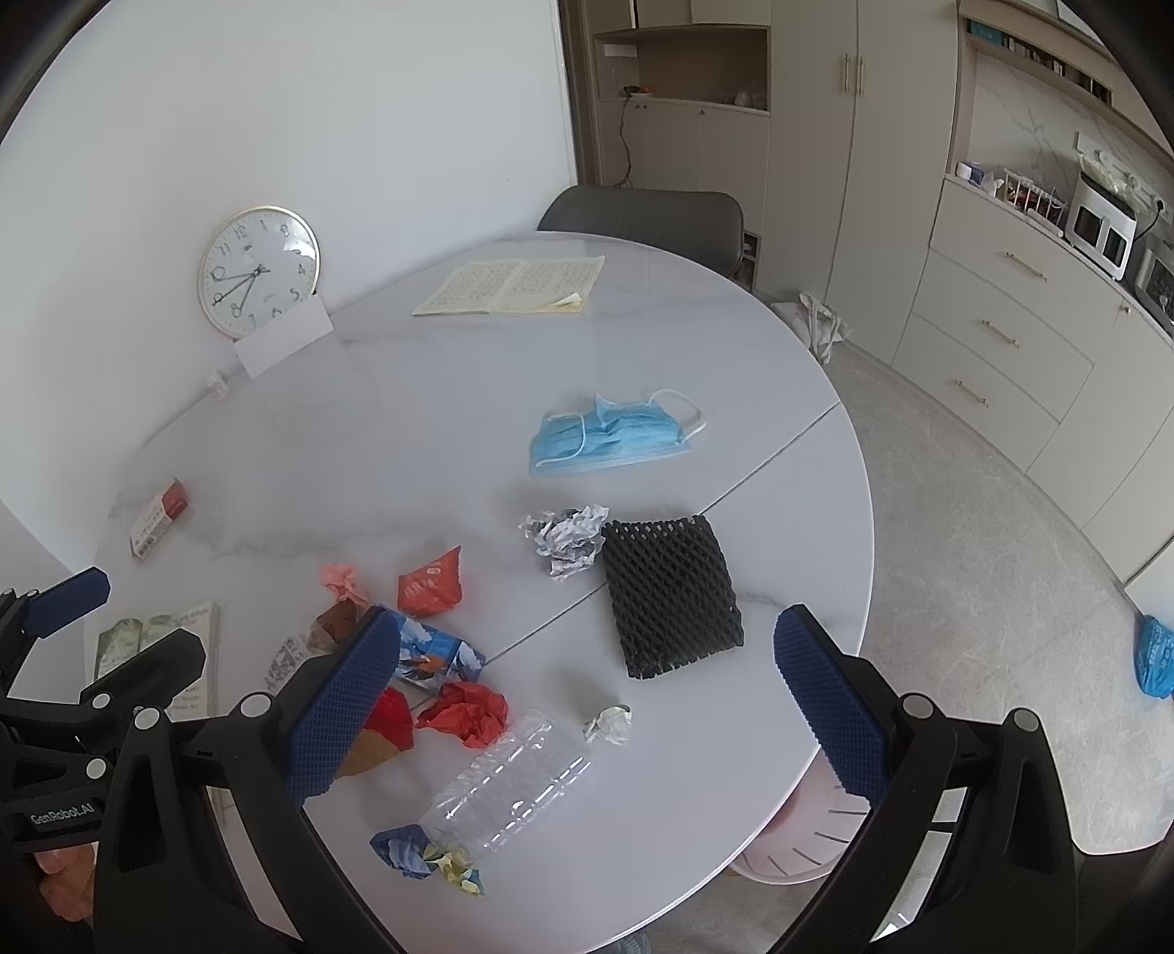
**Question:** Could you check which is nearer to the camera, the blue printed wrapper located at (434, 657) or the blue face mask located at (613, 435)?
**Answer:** the blue printed wrapper

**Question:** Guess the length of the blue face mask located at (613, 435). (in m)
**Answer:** 0.192 m

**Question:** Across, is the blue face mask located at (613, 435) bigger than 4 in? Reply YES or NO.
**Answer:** NO

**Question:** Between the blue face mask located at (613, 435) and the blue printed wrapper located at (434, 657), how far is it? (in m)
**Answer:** 0.269 m

